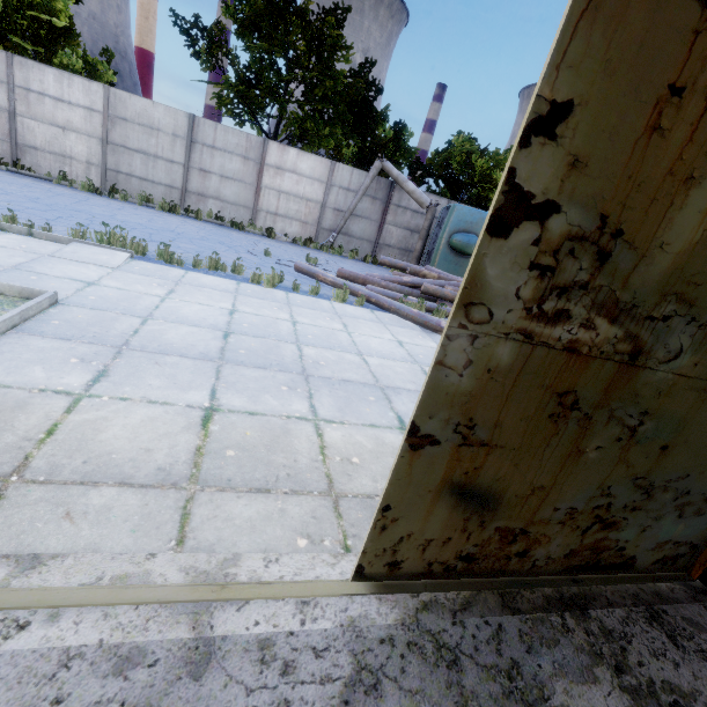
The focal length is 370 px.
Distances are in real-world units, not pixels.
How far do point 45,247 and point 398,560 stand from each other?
7.70 m

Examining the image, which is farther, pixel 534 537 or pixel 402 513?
pixel 534 537

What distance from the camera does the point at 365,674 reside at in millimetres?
1680

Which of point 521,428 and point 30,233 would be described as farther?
point 30,233

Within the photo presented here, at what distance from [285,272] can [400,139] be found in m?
16.9

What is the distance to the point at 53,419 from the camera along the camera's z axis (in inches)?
108

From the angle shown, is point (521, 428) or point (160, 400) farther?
point (160, 400)

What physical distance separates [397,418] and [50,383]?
3.26 metres

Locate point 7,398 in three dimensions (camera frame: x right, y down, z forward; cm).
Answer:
(-262, 34, 280)

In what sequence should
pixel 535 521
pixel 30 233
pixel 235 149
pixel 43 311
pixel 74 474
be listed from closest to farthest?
pixel 535 521 → pixel 74 474 → pixel 43 311 → pixel 30 233 → pixel 235 149

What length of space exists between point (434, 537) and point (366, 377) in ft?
9.94

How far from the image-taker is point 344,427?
371 cm

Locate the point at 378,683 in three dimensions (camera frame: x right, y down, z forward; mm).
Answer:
(114, 1476, 1661)

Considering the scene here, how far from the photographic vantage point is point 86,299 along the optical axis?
16.0ft

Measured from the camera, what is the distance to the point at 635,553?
2618 millimetres

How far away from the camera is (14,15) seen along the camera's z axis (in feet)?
43.4

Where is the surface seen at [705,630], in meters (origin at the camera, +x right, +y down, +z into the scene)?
(2.32, 1.83, 2.45)

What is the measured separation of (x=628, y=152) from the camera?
1393 mm

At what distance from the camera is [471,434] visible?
1.80 m

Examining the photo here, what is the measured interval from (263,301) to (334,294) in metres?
2.59

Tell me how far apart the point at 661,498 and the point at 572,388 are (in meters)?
1.32

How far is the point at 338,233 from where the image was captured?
16972 millimetres

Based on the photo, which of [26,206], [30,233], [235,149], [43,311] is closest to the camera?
[43,311]
